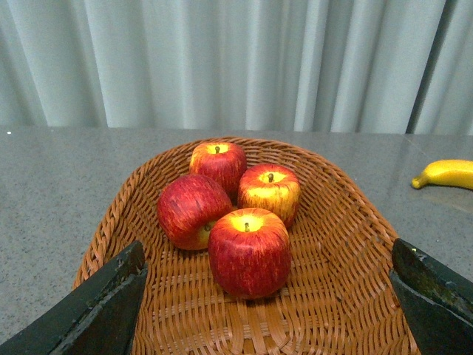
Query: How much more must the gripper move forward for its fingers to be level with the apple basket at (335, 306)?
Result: Approximately 8.0 centimetres.
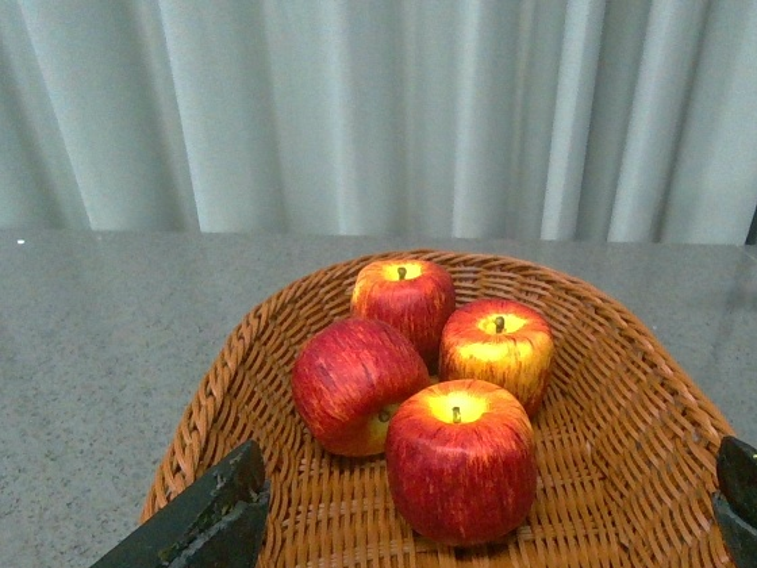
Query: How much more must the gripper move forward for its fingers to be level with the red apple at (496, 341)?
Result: Approximately 17.0 centimetres.
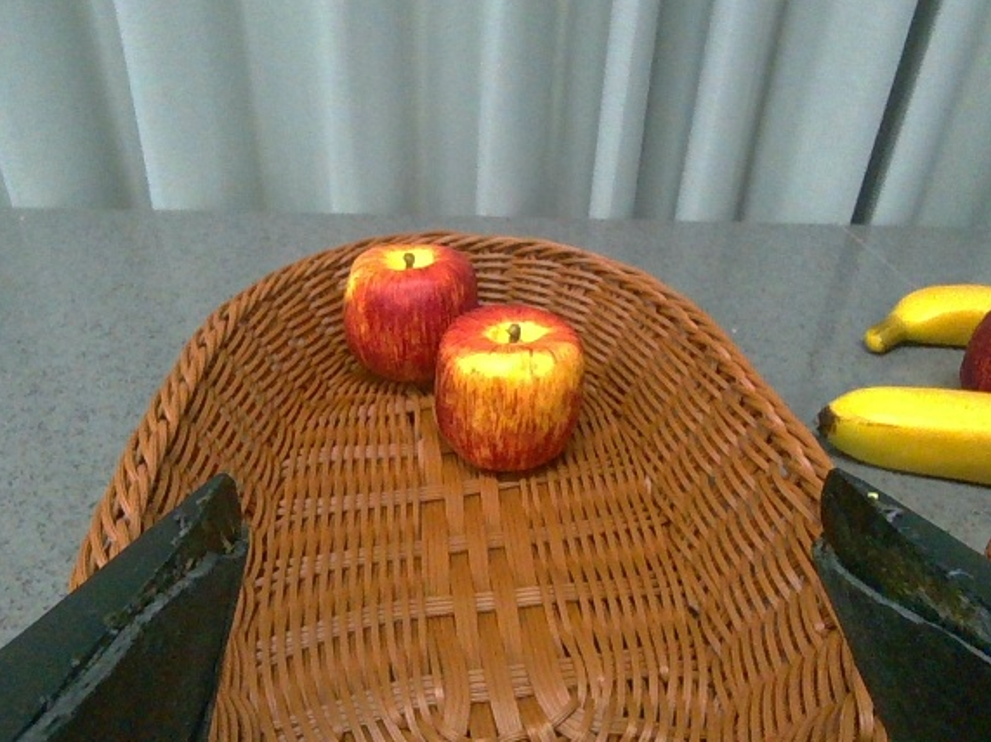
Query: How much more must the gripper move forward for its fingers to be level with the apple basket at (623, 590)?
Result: Approximately 9.7 centimetres.
